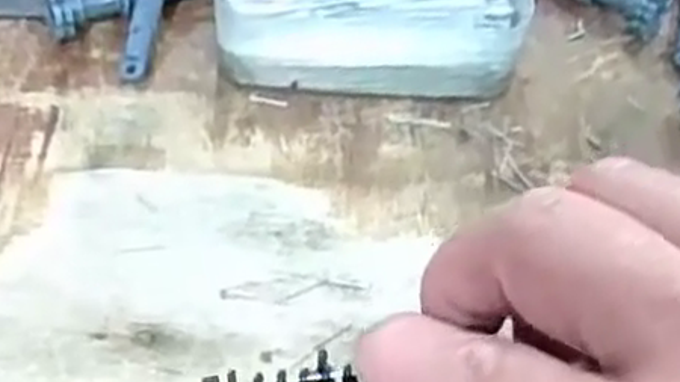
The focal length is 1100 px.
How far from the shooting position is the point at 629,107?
43.9cm

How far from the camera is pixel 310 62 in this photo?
42.4 cm

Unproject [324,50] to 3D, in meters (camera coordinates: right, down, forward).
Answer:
(-0.006, -0.054, 0.427)

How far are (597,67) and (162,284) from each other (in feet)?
0.666

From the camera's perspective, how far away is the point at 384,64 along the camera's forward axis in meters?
0.424

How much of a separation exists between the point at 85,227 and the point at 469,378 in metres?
0.240

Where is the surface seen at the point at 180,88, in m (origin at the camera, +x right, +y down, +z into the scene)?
(-0.062, -0.040, 0.430)

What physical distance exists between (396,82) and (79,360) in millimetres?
162

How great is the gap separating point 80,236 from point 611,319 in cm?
25.3

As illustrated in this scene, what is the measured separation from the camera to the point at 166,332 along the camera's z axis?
0.355m

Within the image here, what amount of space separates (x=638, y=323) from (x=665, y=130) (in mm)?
287

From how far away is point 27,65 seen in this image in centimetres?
43.1

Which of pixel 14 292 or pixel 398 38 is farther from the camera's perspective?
pixel 398 38

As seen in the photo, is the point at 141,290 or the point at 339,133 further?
the point at 339,133

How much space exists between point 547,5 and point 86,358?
249 millimetres

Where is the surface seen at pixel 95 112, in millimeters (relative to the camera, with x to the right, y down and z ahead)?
(-92, -29, 417)

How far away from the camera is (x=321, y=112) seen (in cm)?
42.2

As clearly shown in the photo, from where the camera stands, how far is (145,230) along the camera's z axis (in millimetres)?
385

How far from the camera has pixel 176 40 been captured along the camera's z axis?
44.8cm

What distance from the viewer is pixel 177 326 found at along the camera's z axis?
357mm

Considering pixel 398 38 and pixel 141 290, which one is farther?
pixel 398 38
